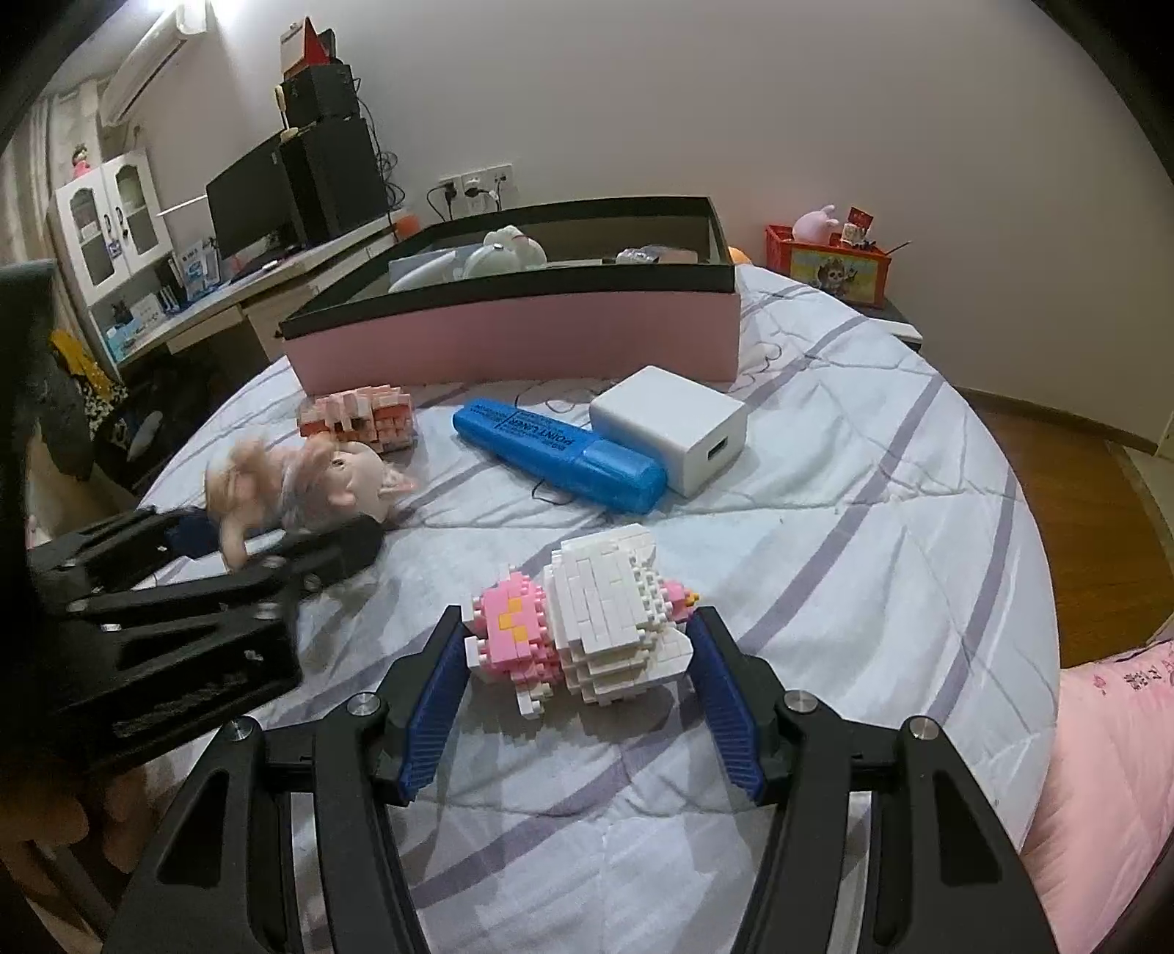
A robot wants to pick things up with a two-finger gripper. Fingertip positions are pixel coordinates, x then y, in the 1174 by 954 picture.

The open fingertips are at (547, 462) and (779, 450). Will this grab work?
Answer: No

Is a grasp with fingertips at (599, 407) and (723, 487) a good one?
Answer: Yes

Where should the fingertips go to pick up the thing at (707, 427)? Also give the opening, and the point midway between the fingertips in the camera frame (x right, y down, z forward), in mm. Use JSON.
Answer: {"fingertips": [[580, 404], [684, 531]], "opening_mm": 84, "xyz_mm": [17, -17, 166]}

